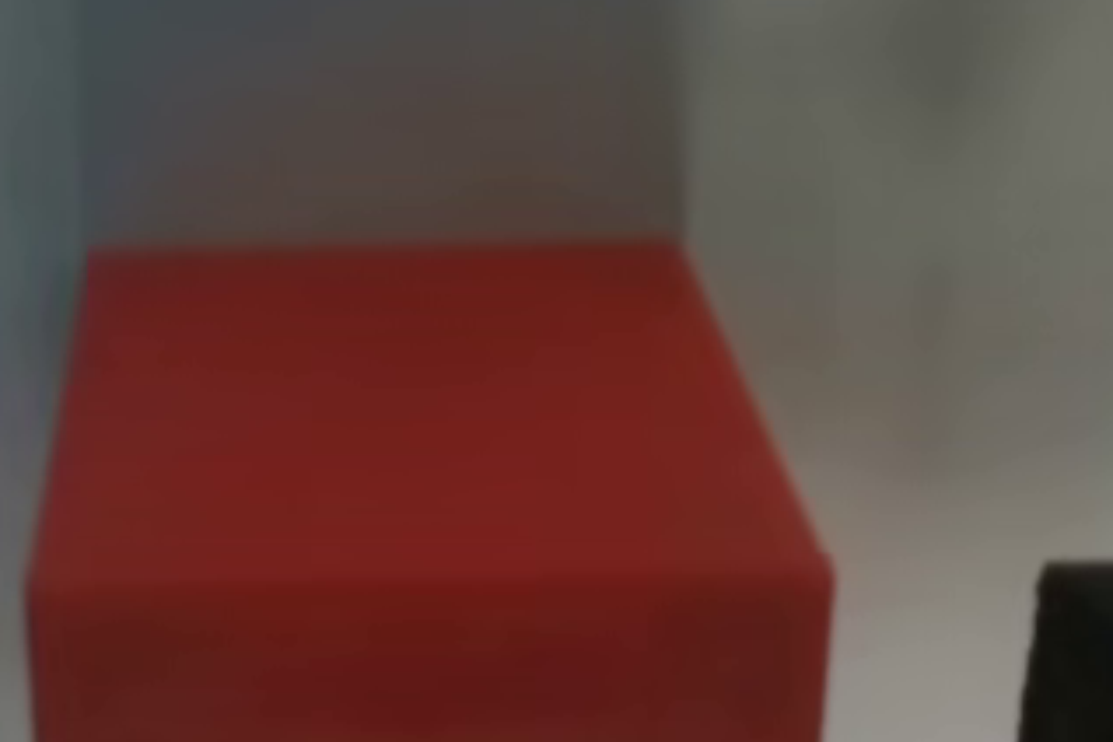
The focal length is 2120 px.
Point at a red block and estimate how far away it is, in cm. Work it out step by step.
Location: (432, 579)
Edge pixels: (29, 595), (831, 595)
Size in pixels = 831 - 29 = 802 px
True size ~ 4.1 cm
Depth = focal length * true size / size in pixels = 2120 * 4.1 / 802 = 10.8 cm
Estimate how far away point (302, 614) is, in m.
0.111
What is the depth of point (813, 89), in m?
0.148
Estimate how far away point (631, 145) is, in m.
0.149
